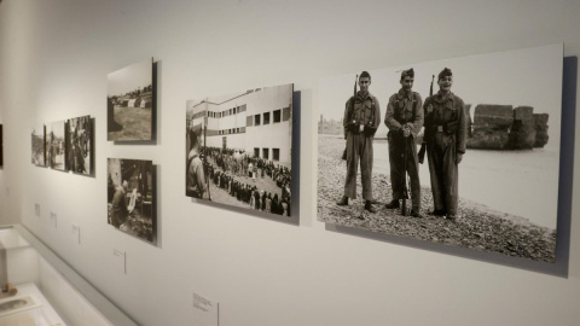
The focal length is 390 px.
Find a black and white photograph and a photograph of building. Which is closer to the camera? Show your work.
Black and white photograph: at (446, 151), depth ~ 116.7 cm
Photograph of building: at (242, 149), depth ~ 175.2 cm
Depths: 116.7 < 175.2
Closer: black and white photograph
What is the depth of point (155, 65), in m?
2.392
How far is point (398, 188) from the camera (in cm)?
126.5
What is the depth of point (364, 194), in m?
1.343
